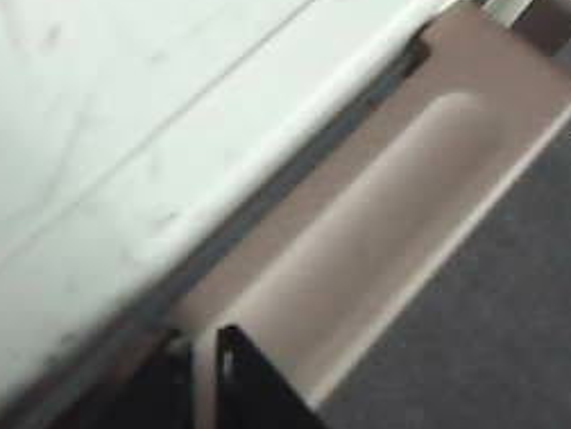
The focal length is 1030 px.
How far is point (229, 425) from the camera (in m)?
0.095
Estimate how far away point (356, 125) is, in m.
0.161
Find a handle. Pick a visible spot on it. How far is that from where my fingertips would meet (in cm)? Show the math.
Where the fingertips would meet: at (213, 360), depth ~ 12.3 cm
Handle: at (393, 216), depth ~ 15.3 cm
Ahead = object depth - fingertip depth = 15.3 - 12.3 = 3.0 cm
Right of the fingertips ~ 2.7 cm
Down from the fingertips ~ -1.4 cm
Total distance = sqrt(ahead**2 + right**2 + down**2) = sqrt(3.0**2 + 2.7**2 + (-1.4)**2) = 4.3 cm
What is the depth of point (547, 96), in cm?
16.7
